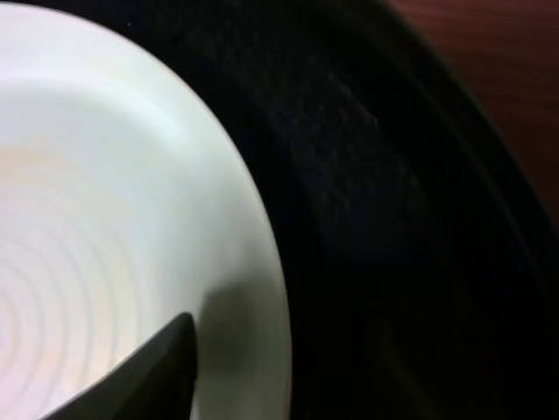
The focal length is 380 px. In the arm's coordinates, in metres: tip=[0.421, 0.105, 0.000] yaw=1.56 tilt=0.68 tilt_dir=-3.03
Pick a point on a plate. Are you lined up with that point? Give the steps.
Plate: at (89, 229)
Spot straight below the gripper: (275, 347)
Offset right in the image ≈ -0.053 m
Offset up in the image ≈ 0.030 m
Image right, in the arm's axes = (cos(yaw), sin(yaw)) = (cos(1.56), sin(1.56)) = (0.011, 1.000)
Image up, in the arm's axes = (-sin(yaw), cos(yaw)) = (-1.000, 0.011)
Move = offset right × image right + offset up × image up = -0.053 × (0.011, 1.000) + 0.030 × (-1.000, 0.011) = (-0.031, -0.053) m
Goal = tip + move = (0.421, 0.105) + (-0.031, -0.053) = (0.390, 0.052) m
Distance to move = √((-0.031)² + (-0.053)²) = 0.061 m
Lined up (within 0.02 m)? 0.061 ≥ 0.02, so no
